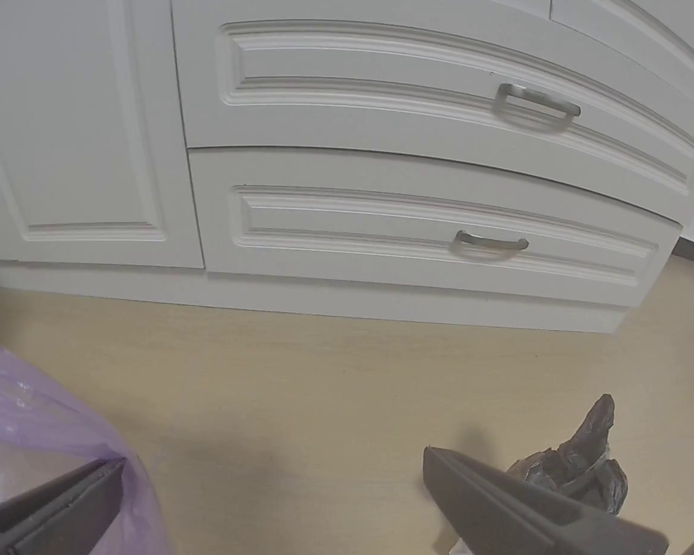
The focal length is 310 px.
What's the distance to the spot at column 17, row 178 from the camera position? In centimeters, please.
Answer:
Depth: 29.7cm.
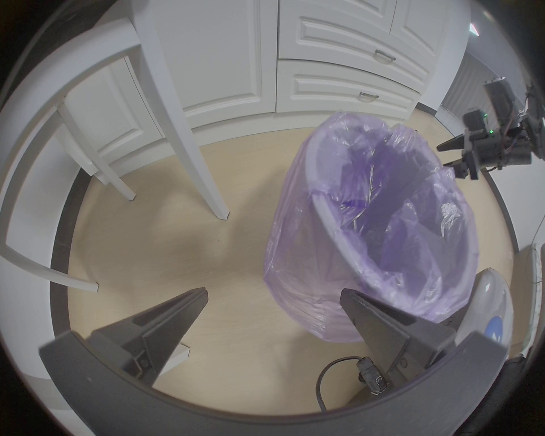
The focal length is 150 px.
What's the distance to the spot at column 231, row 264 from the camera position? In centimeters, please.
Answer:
Depth: 31.4cm.
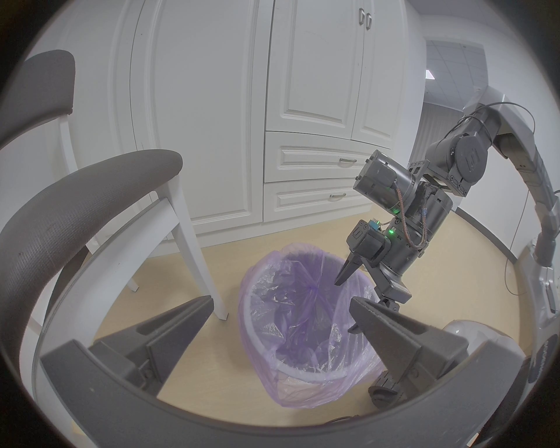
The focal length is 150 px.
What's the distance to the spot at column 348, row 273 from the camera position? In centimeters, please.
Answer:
Depth: 24.6cm.
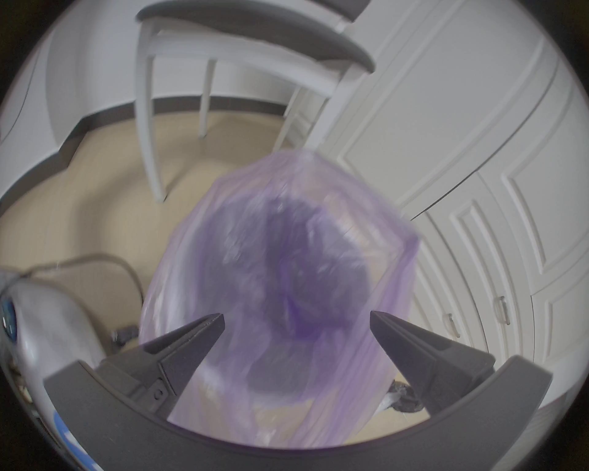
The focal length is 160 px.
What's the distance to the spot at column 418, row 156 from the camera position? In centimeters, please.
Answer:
Depth: 35.4cm.
